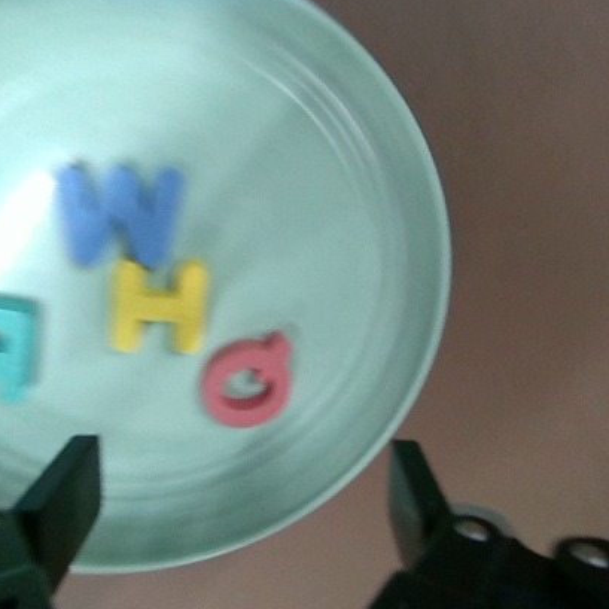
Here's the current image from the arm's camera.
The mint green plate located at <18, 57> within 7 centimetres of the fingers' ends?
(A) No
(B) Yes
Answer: (A) No
